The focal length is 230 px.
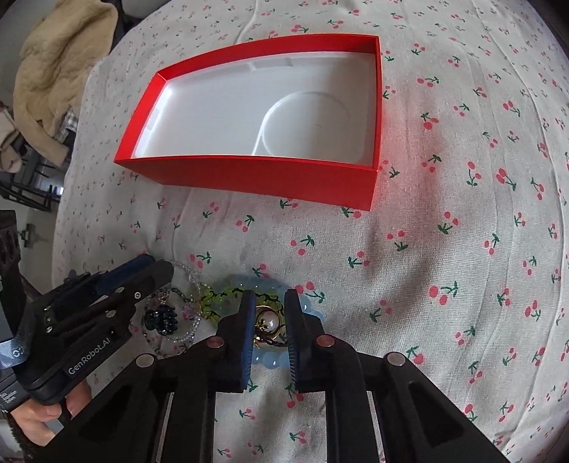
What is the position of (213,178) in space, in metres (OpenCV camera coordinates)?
(-0.045, -0.034, 0.140)

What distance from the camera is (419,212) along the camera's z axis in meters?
0.118

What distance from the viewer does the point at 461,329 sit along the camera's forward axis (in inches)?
3.70

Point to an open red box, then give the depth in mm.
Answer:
(259, 175), 115 mm

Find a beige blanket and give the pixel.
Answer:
[59,59]

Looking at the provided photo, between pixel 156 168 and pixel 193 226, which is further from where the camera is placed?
pixel 193 226

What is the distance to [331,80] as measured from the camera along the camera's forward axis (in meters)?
0.113

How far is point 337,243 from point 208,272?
0.091 metres

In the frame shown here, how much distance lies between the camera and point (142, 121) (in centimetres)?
15.2

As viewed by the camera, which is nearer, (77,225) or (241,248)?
(241,248)

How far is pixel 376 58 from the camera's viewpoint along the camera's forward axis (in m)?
0.090

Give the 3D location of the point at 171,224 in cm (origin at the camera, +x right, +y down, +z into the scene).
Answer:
(-9.2, -0.6, 17.5)

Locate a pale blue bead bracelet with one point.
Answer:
[266,360]

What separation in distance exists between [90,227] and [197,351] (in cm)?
28.2

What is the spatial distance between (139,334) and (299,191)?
188 millimetres

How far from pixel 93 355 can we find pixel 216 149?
15.1cm

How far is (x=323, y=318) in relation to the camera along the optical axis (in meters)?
0.127

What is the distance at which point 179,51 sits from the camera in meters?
0.238

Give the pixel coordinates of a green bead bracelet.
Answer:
(210, 304)

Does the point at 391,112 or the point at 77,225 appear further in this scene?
the point at 77,225

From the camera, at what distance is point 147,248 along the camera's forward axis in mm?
180

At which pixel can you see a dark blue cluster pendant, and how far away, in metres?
(162, 321), 0.151 metres

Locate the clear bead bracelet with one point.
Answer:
(187,334)
